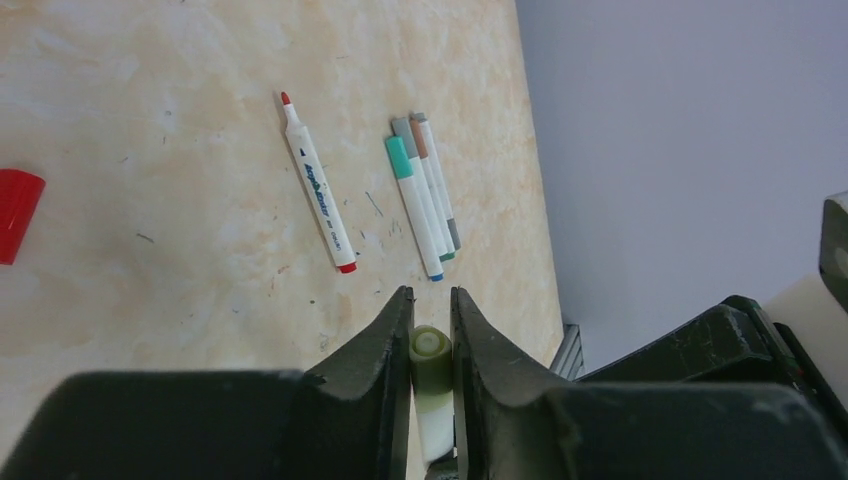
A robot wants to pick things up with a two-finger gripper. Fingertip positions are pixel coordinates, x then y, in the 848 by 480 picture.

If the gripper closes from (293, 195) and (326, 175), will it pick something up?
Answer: Yes

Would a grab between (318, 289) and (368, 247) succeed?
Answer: No

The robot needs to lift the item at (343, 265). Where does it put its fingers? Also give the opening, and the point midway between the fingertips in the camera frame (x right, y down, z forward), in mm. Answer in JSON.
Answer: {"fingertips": [[286, 209], [339, 184]], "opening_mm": 45, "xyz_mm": [-69, -26, 257]}

